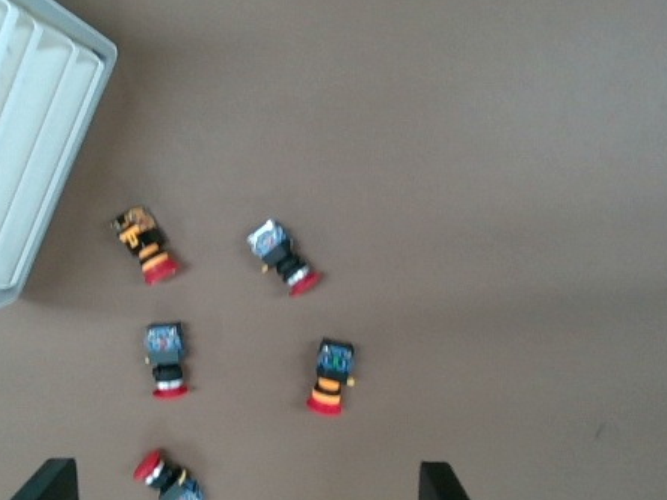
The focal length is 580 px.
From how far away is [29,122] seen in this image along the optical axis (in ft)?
1.55

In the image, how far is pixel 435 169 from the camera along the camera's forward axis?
23.87 inches

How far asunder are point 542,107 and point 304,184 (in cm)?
25.0

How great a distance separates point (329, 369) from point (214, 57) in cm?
33.6

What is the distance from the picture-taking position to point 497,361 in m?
0.63

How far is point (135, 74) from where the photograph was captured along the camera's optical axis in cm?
57.9

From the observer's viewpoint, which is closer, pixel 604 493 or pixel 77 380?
pixel 77 380

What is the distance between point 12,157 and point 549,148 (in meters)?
0.51

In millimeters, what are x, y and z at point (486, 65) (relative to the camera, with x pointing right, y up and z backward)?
(151, 183, -597)

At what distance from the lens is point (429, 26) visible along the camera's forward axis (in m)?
0.59

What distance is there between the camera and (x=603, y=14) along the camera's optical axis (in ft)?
1.96

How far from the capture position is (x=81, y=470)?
62.5cm

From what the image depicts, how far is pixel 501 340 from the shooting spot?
0.63m

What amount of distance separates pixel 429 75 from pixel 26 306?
0.49 m

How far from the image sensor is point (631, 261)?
0.63 metres

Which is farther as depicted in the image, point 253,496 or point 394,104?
point 253,496

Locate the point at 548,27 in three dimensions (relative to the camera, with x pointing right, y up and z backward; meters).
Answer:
(0.209, 0.218, -0.596)

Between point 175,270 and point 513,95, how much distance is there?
1.259 feet

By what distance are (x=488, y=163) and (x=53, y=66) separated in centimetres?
41.9

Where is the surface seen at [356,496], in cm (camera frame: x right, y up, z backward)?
(2.6, -27.7, -64.4)

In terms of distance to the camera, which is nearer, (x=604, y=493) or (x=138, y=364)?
(x=138, y=364)
